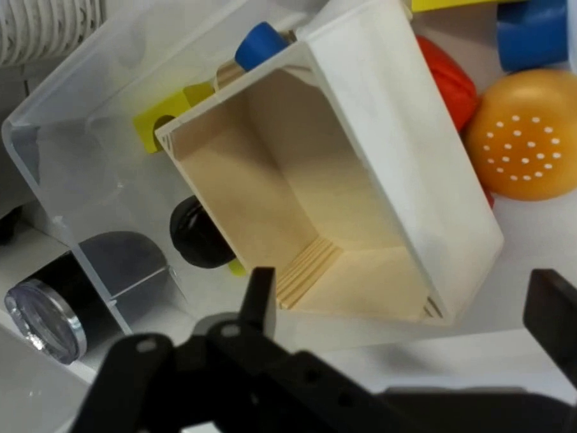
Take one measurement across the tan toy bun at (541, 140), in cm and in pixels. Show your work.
Actual size ~ 6.8 cm
Edge pixels: (513, 74), (565, 194)
Size in the image = sqrt((565 - 513)**2 + (194 - 74)**2) = 131 px
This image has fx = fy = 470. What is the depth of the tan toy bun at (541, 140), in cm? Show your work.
Distance = focal length * actual size / size in the image = 470 * 6.8 / 131 = 24.4 cm
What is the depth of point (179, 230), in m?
0.339
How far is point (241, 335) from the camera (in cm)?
11.3
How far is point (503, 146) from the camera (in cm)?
24.2
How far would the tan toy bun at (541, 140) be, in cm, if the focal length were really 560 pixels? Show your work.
Distance = focal length * actual size / size in the image = 560 * 6.8 / 131 = 29.1 cm
